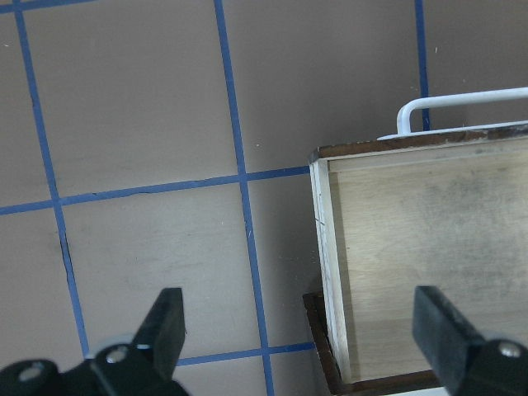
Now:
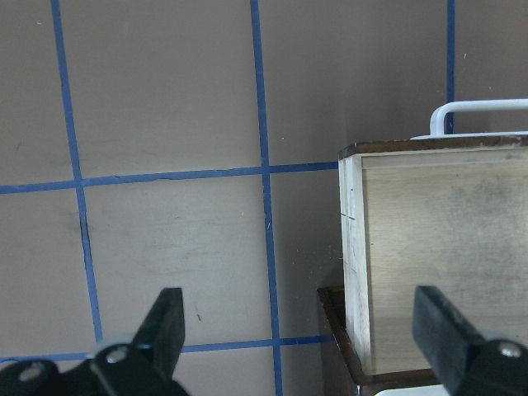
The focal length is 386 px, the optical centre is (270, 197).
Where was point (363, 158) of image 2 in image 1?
[329, 162]
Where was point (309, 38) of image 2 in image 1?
[278, 42]
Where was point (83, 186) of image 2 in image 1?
[61, 205]
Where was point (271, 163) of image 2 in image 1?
[247, 171]
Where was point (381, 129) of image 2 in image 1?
[357, 129]
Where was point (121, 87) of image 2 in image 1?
[92, 103]
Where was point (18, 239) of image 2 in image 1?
[0, 262]
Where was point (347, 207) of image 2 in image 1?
[319, 212]
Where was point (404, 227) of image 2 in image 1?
[380, 228]
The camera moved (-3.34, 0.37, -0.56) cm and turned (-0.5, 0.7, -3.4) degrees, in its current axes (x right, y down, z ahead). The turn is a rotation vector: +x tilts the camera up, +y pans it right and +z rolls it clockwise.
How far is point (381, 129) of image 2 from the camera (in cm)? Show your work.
In image 1: (357, 129)
Lens distortion: small
With the camera's turn undone = (357, 129) rotated by (0.5, -0.7, 3.4) degrees = (356, 131)
Parallax in x = 356 - 381 = -25 px
Pixels from centre = 356 - 270 = 86 px
Depth = (focal length * move right - pixels from centre * move ahead) / parallax = (386 * (-3.34) - 86 * (-0.56)) / (-25) = (-1289.24 - (-48.16)) / (-25) = -1241.08 / (-25) = 49.6 cm
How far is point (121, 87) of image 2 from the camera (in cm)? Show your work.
In image 1: (92, 103)
Lens distortion: small
With the camera's turn undone = (92, 103) rotated by (0.5, -0.7, 3.4) degrees = (92, 88)
Parallax in x = 92 - 121 = -29 px
Pixels from centre = 92 - 270 = -178 px
Depth = (focal length * move right - pixels from centre * move ahead) / parallax = (386 * (-3.34) - (-178) * (-0.56)) / (-29) = (-1289.24 - 99.68) / (-29) = -1388.92 / (-29) = 47.9 cm
